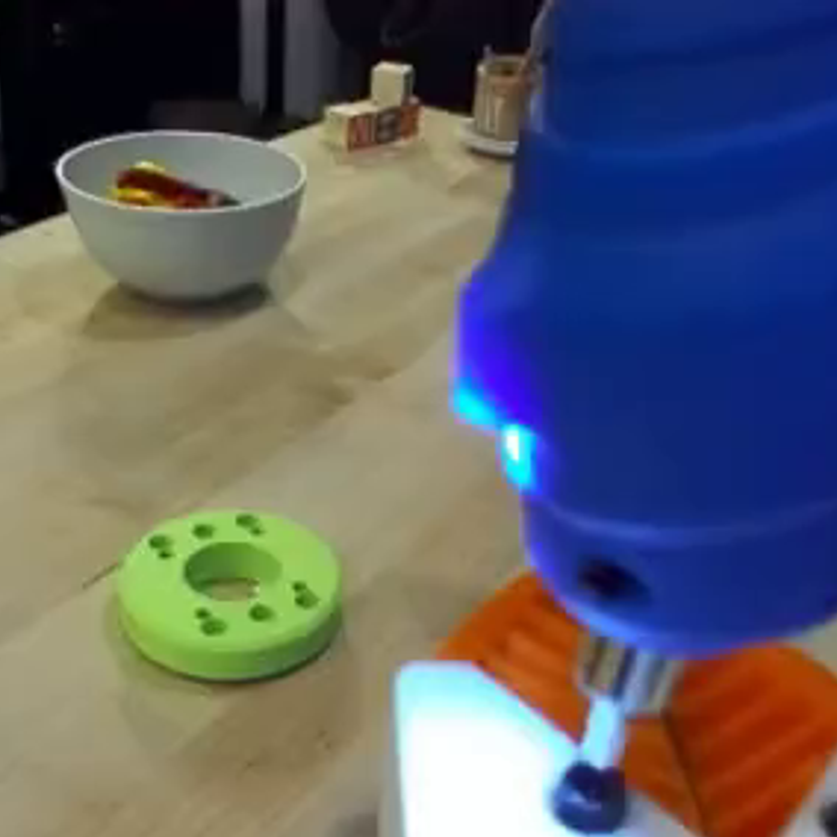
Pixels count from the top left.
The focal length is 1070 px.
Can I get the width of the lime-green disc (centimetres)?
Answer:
8.5
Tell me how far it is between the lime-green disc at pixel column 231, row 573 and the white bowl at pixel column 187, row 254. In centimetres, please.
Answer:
25.3
